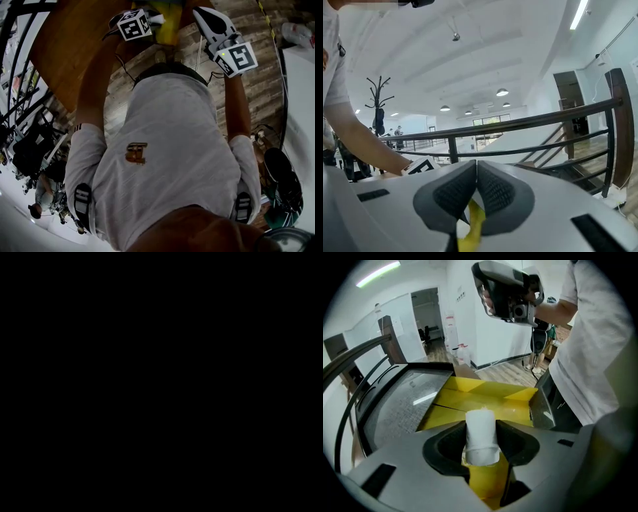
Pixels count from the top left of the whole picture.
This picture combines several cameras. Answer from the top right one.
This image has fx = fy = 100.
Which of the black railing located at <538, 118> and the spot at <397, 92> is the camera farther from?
spot at <397, 92>

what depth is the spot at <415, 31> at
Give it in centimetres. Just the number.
182.4

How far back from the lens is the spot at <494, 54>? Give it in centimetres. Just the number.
360.1

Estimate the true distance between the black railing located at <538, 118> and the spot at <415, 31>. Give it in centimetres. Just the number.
381.5

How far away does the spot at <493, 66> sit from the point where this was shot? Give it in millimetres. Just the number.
4516

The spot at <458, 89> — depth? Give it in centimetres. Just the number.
627.5

